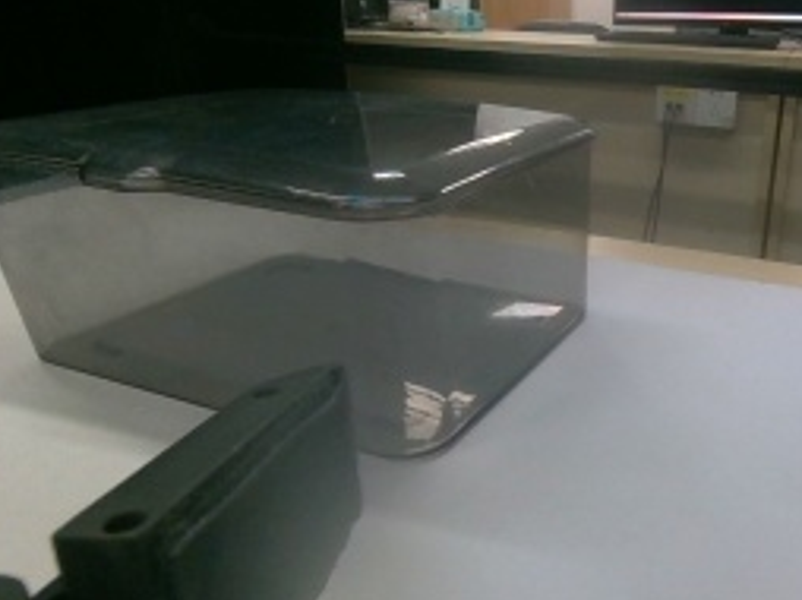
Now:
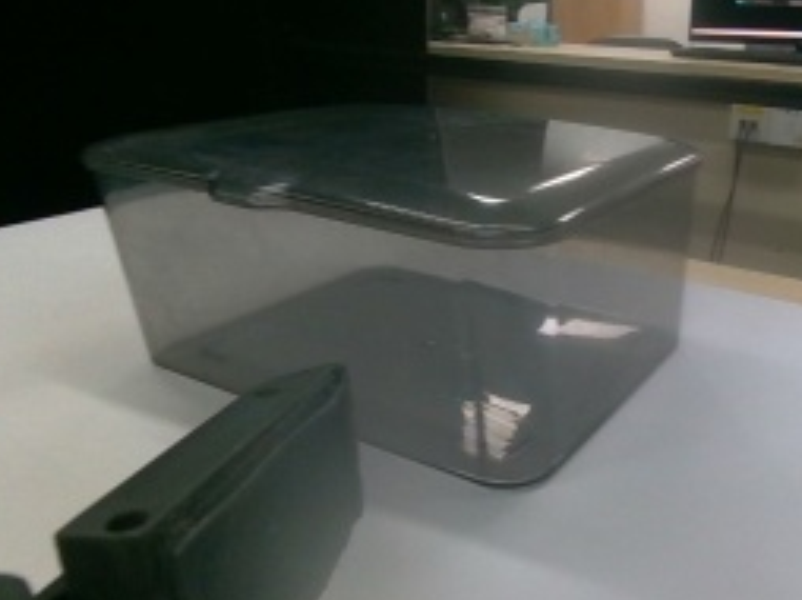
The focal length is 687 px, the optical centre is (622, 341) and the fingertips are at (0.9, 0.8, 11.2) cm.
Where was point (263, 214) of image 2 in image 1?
[140, 199]
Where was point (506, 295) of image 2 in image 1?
[393, 273]
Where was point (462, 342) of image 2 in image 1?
[370, 324]
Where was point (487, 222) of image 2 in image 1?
[368, 196]
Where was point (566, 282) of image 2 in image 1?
[455, 254]
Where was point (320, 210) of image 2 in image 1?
[198, 190]
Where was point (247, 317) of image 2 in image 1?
[137, 306]
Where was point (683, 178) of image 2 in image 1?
[580, 152]
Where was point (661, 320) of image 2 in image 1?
[566, 292]
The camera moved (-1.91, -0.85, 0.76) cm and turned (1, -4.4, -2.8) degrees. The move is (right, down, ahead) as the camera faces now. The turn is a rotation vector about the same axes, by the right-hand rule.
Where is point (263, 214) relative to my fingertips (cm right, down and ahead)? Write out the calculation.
Match in image 1: (140, 199)
Lens distortion: small
Without the rotation = (140, 199) rotated by (-1, 4.4, 2.8) degrees = (223, 197)
Shift in x = 223 - 263 = -40 px
Pixels from centre = 223 - 622 = -399 px
Depth = (focal length * move right - pixels from centre * move ahead) / shift = (687 * (-1.91) - (-399) * 0.76) / (-40) = (-1312.17 - (-303.24)) / (-40) = -1008.93 / (-40) = 25.2 cm
Right of the camera = (x - centre x) * depth / focal length = (263 - 622) * 25.2 / 687 = -13.2 cm
Down from the camera = (y - centre y) * depth / focal length = (214 - 341) * 25.2 / 687 = -4.7 cm
Offset = (right, down, depth) - fingertips = (-13.2, -4.7, 25.2) - (0.9, 0.8, 11.2) = (-14.1, -5.5, 14.0) cm
Between the fingers? no
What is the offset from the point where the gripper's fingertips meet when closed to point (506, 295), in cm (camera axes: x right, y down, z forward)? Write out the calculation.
Match in image 1: (393, 273)
Lens distortion: small
Without the rotation = (393, 273) rotated by (-1, 4.4, 2.8) degrees = (454, 277)
Shift in x = 454 - 506 = -52 px
Pixels from centre = 454 - 622 = -168 px
Depth = (focal length * move right - pixels from centre * move ahead) / shift = (687 * (-1.91) - (-168) * 0.76) / (-52) = (-1312.17 - (-127.68)) / (-52) = -1184.49 / (-52) = 22.8 cm
Right of the camera = (x - centre x) * depth / focal length = (506 - 622) * 22.8 / 687 = -3.8 cm
Down from the camera = (y - centre y) * depth / focal length = (295 - 341) * 22.8 / 687 = -1.5 cm
Offset = (right, down, depth) - fingertips = (-3.8, -1.5, 22.8) - (0.9, 0.8, 11.2) = (-4.7, -2.3, 11.6) cm
Between the fingers? no
